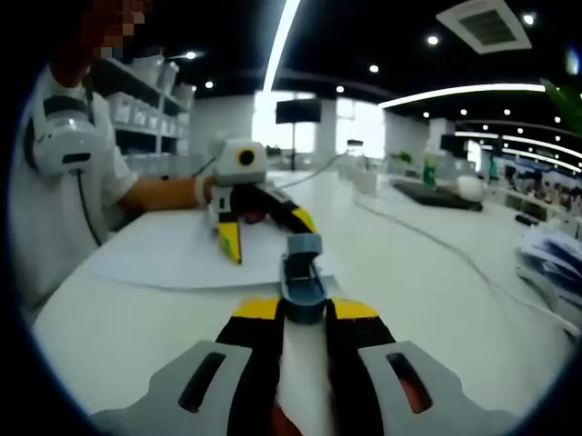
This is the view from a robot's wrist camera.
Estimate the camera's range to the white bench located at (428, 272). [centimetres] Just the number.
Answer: 15.8
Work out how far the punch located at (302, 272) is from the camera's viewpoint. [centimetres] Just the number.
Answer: 12.6
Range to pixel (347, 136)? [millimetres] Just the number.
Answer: 4549
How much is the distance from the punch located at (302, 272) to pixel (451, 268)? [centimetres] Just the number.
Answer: 16.7
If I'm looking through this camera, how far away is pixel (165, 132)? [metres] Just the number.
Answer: 2.087
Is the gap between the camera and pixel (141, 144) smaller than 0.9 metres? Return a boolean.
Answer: False
